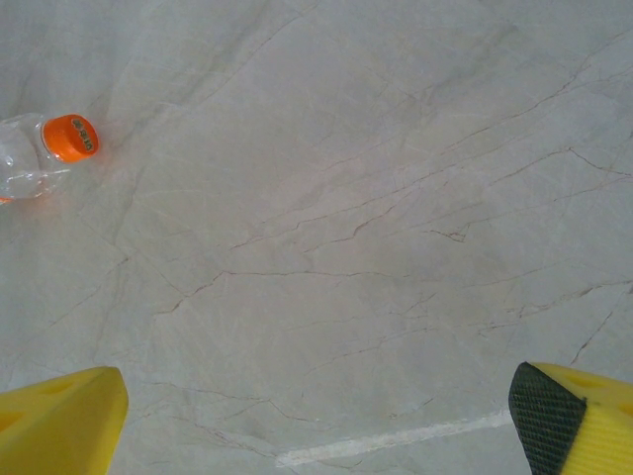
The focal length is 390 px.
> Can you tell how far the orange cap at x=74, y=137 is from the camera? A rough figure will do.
Maybe 26 cm.
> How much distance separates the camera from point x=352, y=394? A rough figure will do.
Depth: 23 cm.
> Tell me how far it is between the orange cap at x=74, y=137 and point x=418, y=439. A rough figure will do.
~29 cm
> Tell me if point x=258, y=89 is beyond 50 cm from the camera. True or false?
false
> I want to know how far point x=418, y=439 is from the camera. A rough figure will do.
The depth is 21 cm.
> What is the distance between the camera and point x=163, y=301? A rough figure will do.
The camera is 27 cm from point x=163, y=301.
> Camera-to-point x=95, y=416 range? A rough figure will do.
About 8 cm.
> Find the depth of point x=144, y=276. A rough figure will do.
The depth is 28 cm.
